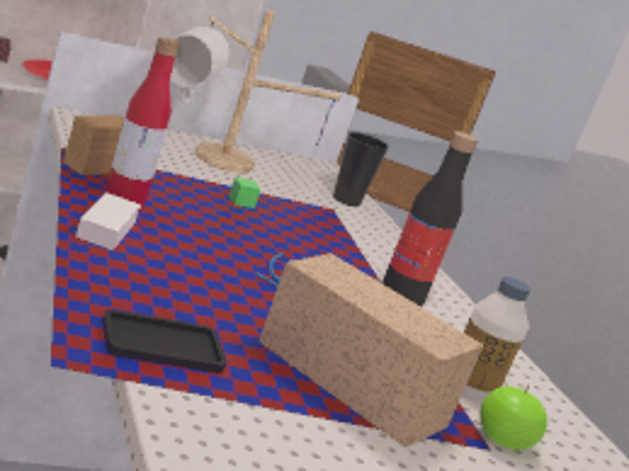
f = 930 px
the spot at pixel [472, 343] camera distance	96.2 cm
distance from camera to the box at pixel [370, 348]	94.7 cm
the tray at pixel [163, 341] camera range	95.1 cm
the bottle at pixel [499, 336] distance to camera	105.0 cm
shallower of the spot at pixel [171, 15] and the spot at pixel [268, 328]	the spot at pixel [268, 328]
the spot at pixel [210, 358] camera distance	95.3 cm
